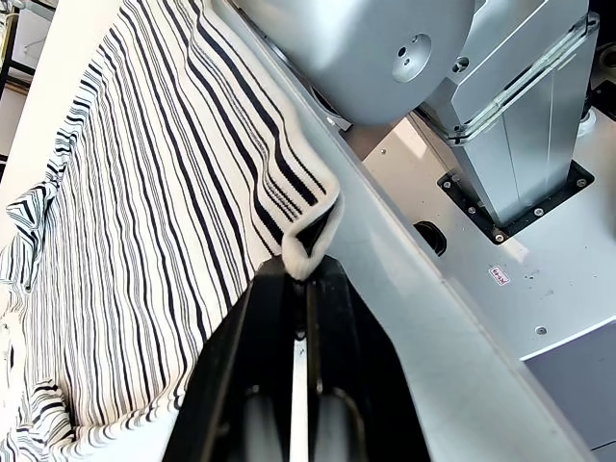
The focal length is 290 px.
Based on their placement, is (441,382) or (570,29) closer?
(441,382)

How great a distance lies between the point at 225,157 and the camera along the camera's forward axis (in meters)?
0.142

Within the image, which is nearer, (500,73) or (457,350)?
(457,350)

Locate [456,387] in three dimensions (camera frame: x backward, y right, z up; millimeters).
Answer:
(-96, 48, -46)

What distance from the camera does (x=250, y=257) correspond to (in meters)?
0.116

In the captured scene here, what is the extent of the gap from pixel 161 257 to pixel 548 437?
19.9cm

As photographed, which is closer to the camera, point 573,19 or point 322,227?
point 322,227

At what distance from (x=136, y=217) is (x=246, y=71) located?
0.471ft

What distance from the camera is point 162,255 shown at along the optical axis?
0.599 ft

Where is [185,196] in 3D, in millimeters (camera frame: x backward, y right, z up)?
(-166, -71, 29)

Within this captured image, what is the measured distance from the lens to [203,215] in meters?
0.150

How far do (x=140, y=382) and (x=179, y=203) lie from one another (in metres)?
0.124

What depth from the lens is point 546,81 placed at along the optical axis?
0.229 meters

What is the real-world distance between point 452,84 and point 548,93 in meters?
0.117

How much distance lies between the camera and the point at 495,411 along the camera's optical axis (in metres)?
0.092

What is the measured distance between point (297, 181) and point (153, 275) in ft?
0.480

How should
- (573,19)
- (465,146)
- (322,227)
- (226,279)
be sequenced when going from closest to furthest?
(322,227), (226,279), (573,19), (465,146)

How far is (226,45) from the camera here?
14.8 centimetres

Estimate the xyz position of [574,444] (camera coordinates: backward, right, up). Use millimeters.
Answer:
(-83, 77, -58)

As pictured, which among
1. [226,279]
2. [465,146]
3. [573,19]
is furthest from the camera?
[465,146]

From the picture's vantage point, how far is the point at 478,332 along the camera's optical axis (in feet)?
0.298

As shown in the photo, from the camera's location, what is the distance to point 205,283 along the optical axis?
14.2 cm
